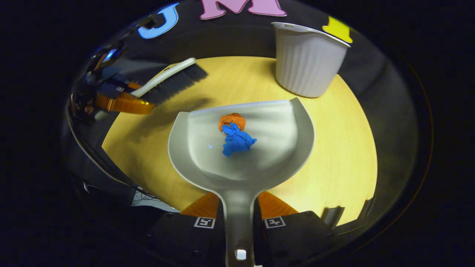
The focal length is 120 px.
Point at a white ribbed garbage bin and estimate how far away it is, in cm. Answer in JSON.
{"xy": [307, 63], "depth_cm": 15.8}
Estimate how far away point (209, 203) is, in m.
0.10
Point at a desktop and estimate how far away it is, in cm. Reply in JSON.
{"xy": [334, 148], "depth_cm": 19.2}
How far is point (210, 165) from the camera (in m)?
0.17
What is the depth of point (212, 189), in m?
0.12
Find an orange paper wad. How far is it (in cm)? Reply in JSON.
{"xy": [231, 120], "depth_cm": 18.4}
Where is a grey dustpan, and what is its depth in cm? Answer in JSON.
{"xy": [275, 148], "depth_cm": 16.4}
